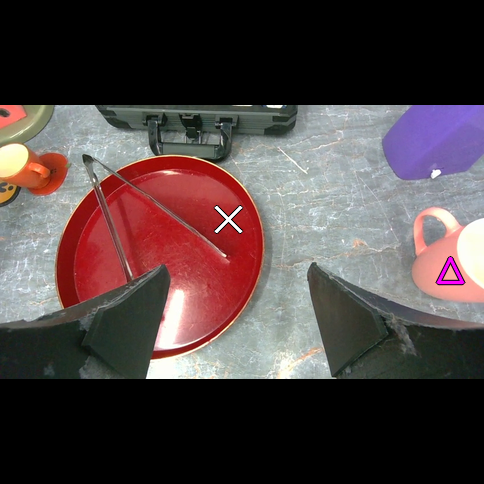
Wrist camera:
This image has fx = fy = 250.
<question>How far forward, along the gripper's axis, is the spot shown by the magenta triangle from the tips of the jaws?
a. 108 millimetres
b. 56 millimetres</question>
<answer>b. 56 millimetres</answer>
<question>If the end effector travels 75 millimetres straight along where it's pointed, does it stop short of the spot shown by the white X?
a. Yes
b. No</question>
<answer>a. Yes</answer>
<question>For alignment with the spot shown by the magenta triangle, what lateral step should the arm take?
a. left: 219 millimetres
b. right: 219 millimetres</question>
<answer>b. right: 219 millimetres</answer>
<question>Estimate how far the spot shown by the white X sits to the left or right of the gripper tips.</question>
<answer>left: 18 millimetres</answer>
